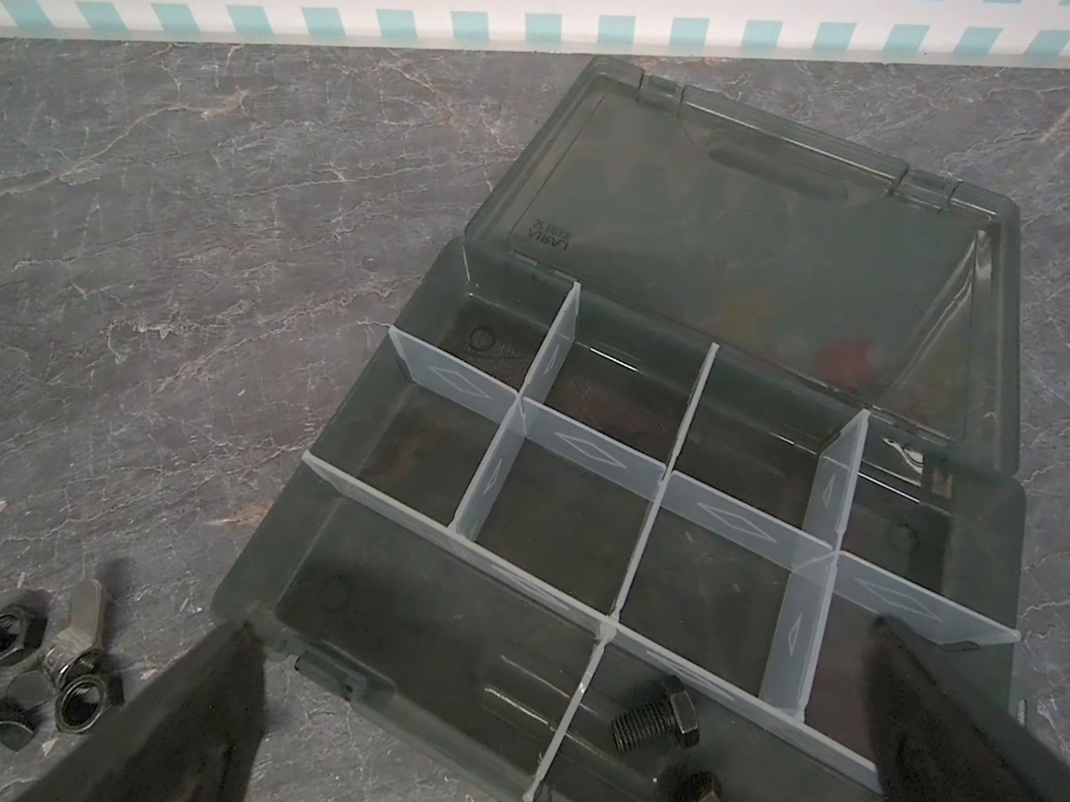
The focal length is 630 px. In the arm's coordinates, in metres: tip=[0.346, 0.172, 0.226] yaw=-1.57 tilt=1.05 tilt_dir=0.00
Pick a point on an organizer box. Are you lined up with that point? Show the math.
Organizer box: at (303, 536)
Spot straight below the gripper: (561, 728)
Offset right in the image ≈ -0.123 m
Offset up in the image ≈ 0.070 m
Image right, in the arm's axes = (cos(yaw), sin(yaw)) = (cos(-1.57), sin(-1.57)) = (0.001, -1.000)
Image up, in the arm's axes = (-sin(yaw), cos(yaw)) = (1.000, 0.001)
Move = offset right * image right + offset up * image up = -0.123 * (0.001, -1.000) + 0.070 * (1.000, 0.001) = (0.070, 0.123) m
Goal = tip + move = (0.346, 0.172) + (0.070, 0.123) = (0.416, 0.295) m
Length of the move = sqrt(0.070^2 + 0.123^2) = 0.142 m
Lined up (within 0.02 m)? 0.142 >= 0.02, so no
